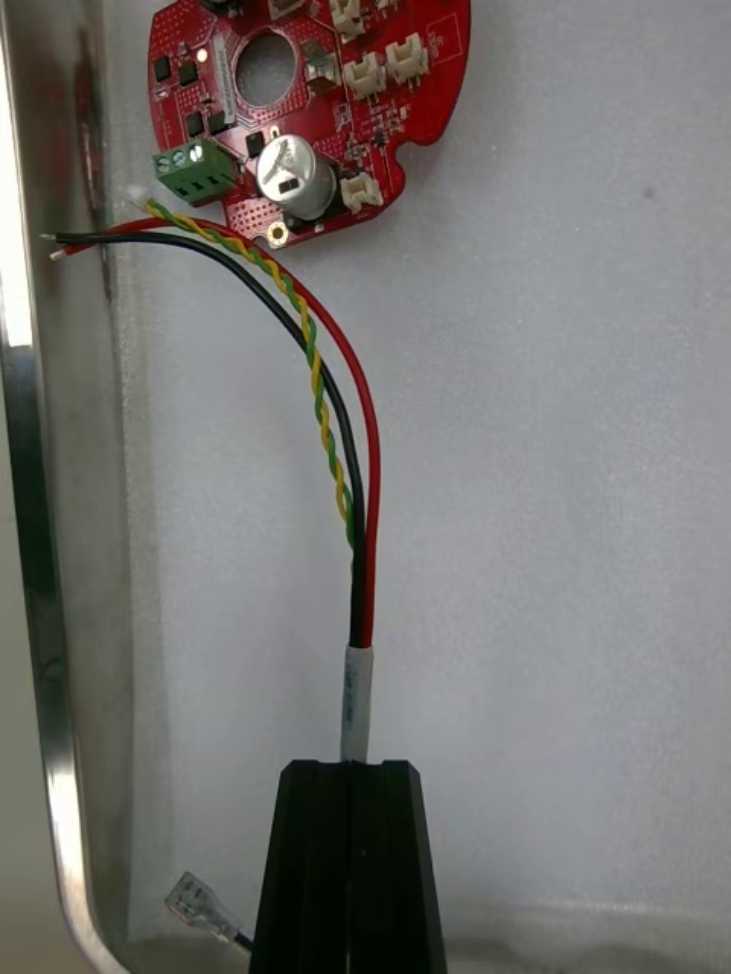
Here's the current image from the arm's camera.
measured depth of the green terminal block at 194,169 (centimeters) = 15
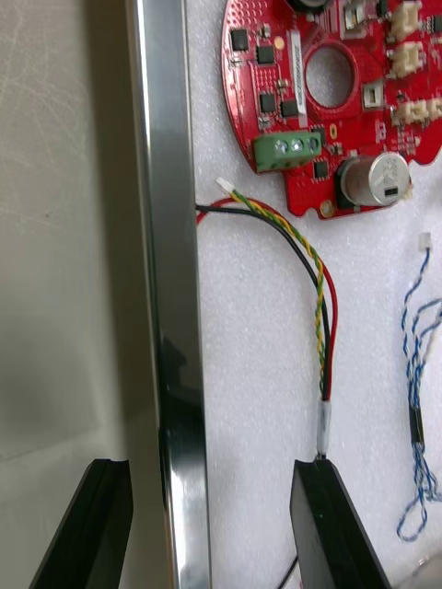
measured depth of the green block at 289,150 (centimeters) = 11
